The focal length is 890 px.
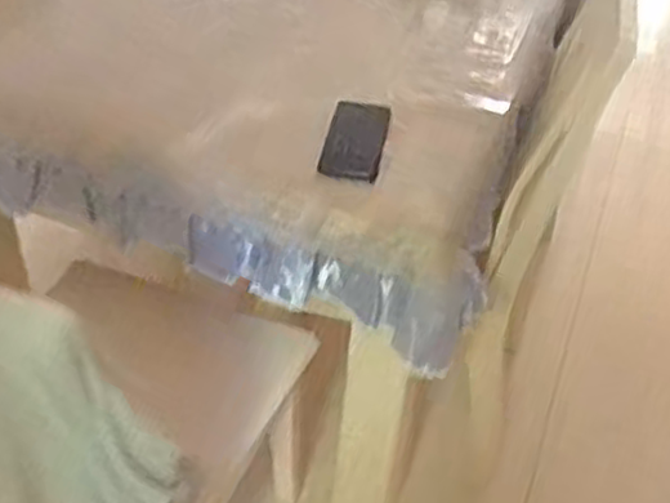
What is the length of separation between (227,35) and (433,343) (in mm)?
641

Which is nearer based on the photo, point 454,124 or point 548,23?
point 454,124

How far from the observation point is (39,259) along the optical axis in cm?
136.3

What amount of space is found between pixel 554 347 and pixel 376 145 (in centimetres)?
90.5

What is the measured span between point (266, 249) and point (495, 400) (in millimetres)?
559

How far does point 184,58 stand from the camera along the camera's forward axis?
134.0 cm

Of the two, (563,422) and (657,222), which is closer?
(563,422)

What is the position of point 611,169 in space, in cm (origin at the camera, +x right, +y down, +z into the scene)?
(73.2, -21.7, 233.0)

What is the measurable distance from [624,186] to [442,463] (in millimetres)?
1140

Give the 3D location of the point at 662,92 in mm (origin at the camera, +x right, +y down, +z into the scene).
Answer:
(1002, -486, 2678)

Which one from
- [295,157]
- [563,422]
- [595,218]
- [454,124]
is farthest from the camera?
[595,218]

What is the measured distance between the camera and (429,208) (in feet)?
3.580

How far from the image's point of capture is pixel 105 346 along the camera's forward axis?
4.563 ft

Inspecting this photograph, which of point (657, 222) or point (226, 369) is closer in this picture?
point (226, 369)

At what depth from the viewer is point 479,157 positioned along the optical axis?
118.2 centimetres

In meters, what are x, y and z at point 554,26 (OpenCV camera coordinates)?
(0.388, -0.397, 1.551)

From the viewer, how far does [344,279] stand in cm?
115.0

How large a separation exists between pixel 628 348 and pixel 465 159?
993 mm

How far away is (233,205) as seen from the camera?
3.785 feet

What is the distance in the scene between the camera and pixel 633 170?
7.712 ft

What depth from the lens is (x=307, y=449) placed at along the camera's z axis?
1.499 m

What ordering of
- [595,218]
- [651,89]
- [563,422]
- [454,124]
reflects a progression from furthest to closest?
[651,89]
[595,218]
[563,422]
[454,124]

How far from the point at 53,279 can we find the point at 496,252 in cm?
68.7
